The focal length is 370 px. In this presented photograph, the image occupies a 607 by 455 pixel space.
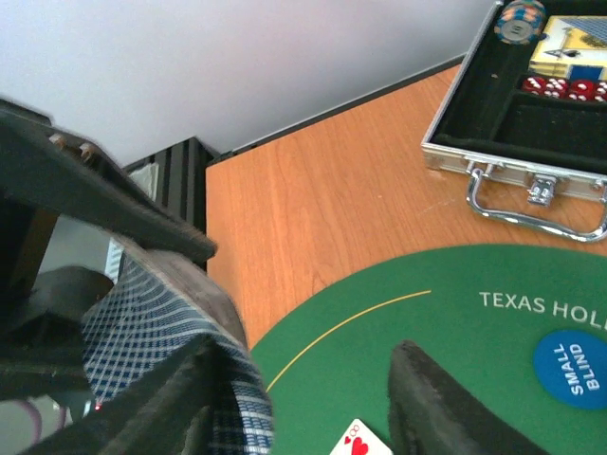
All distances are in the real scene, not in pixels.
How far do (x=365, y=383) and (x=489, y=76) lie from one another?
0.325 meters

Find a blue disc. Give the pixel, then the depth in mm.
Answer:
(572,368), 239 mm

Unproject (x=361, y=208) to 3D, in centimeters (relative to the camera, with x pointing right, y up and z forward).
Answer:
(5.8, 1.7, 36.7)

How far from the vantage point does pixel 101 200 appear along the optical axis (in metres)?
0.116

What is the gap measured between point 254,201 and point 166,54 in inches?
7.73

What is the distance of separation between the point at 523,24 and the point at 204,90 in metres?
0.360

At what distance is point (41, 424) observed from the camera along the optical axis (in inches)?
14.67

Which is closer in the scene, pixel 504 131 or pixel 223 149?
pixel 504 131

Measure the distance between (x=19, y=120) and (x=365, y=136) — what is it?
34.6 centimetres

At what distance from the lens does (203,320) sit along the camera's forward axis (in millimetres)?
93

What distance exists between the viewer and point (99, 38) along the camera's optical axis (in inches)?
15.57

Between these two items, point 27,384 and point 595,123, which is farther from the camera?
point 595,123

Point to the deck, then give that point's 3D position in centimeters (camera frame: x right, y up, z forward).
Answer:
[152, 332], at (-4.5, -3.2, 11.0)

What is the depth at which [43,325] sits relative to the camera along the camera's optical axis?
0.129m

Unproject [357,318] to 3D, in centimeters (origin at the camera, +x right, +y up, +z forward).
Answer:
(4.5, -7.8, 31.2)

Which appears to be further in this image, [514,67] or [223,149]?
[223,149]

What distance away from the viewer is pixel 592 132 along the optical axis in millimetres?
310

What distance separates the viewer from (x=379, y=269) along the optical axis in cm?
32.6

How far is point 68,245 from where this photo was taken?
0.512m
